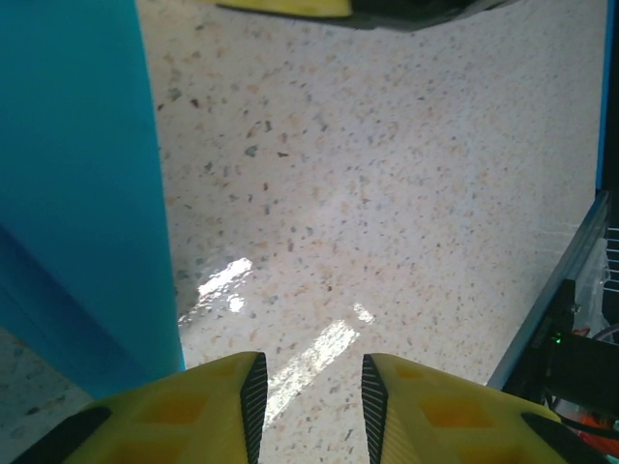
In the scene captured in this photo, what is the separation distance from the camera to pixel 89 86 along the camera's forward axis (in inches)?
3.16

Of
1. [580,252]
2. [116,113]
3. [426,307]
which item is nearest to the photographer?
[116,113]

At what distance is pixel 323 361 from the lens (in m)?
0.148

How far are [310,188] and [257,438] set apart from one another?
0.078m

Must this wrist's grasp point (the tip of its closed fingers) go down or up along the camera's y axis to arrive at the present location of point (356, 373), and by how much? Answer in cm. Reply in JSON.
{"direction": "down", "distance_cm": 2.8}

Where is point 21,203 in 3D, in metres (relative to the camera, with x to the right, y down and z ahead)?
(-0.058, -0.006, 0.075)

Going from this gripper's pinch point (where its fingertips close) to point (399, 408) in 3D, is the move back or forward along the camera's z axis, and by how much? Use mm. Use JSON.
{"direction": "back", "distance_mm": 31}

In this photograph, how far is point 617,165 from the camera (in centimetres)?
52.0

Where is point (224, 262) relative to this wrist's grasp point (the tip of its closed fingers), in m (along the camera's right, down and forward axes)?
(-0.026, -0.025, 0.018)

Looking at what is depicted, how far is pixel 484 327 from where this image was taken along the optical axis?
0.869 feet

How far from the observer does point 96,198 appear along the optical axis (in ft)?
0.276

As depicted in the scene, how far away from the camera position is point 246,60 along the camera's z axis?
107 millimetres

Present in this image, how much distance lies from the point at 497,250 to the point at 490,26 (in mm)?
143

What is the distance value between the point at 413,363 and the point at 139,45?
0.310 feet

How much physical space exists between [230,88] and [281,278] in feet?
0.202

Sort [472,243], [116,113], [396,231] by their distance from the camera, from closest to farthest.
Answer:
[116,113] → [396,231] → [472,243]

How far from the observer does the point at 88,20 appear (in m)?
0.078

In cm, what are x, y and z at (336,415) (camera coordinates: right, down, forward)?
(1.1, 7.8, 15.8)

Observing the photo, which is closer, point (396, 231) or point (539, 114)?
point (396, 231)

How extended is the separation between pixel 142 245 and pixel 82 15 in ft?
0.167

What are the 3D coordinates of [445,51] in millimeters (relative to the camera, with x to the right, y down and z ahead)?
(66, -87, 180)

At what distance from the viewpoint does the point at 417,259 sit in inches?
7.37

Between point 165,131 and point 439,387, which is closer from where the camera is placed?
point 439,387

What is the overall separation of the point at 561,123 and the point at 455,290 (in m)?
0.221

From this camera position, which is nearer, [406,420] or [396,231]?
[406,420]

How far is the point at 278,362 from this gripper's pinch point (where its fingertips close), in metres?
0.041

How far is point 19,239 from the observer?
0.247 feet
